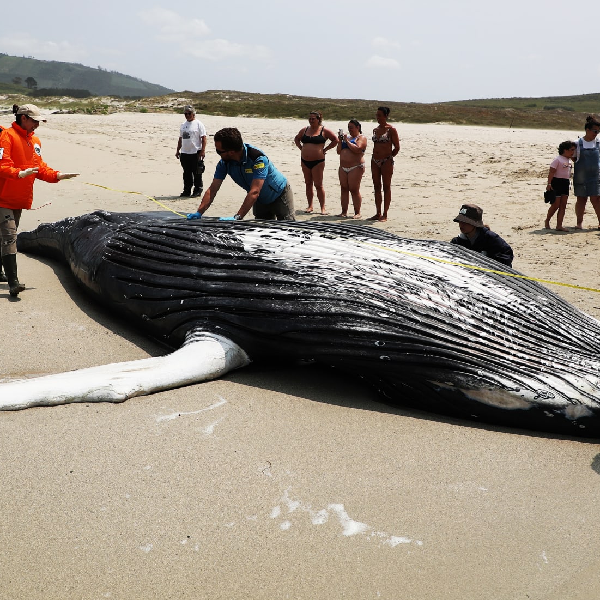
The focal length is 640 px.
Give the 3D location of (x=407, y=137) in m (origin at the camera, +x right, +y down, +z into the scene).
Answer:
(4.02, -6.11, 23.92)

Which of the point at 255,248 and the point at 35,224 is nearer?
the point at 255,248

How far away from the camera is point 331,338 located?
4.31 m

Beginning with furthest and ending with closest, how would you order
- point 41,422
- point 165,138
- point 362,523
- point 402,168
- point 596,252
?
point 165,138
point 402,168
point 596,252
point 41,422
point 362,523

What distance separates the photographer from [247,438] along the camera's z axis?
12.0 feet

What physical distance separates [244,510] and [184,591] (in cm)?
55

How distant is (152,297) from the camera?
516 centimetres

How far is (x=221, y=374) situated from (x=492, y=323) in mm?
1864

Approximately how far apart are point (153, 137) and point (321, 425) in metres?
20.8

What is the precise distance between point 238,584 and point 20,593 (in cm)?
84

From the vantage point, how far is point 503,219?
1070cm

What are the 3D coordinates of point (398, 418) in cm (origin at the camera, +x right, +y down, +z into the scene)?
(61, 74, 401)

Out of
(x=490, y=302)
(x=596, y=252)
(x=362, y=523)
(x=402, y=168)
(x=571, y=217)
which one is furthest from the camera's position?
(x=402, y=168)

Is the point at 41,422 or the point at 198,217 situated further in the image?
the point at 198,217

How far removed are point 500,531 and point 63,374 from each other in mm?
2766

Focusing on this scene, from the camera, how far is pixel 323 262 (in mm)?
4818

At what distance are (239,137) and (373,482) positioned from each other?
12.4 feet

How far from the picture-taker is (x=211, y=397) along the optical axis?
4.12 meters

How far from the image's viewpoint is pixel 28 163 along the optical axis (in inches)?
244

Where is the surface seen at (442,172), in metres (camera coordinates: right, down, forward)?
(3.47, -3.10, 15.54)

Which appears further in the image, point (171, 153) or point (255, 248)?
point (171, 153)

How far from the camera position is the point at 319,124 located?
11451 mm

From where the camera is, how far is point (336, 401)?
13.8 feet
